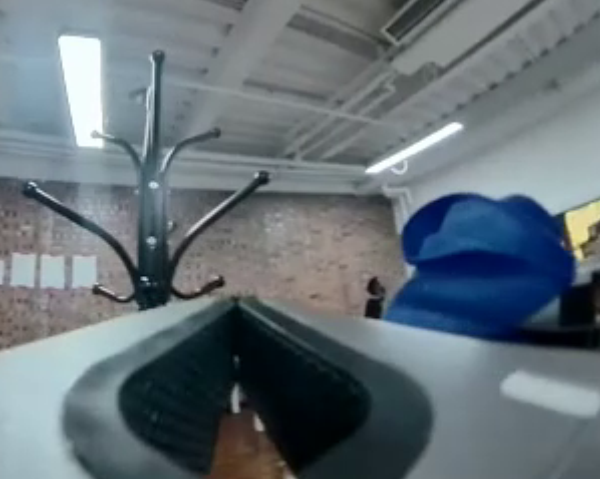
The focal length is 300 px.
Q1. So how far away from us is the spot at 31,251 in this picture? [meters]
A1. 1.924 meters.

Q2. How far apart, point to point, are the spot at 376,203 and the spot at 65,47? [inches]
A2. 168.8 inches.

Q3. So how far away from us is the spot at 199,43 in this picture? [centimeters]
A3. 161.2 centimeters.

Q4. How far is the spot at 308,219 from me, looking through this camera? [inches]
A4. 146.8 inches.

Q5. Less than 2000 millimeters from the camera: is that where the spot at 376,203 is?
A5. Nope.

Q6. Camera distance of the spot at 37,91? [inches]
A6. 61.3 inches.

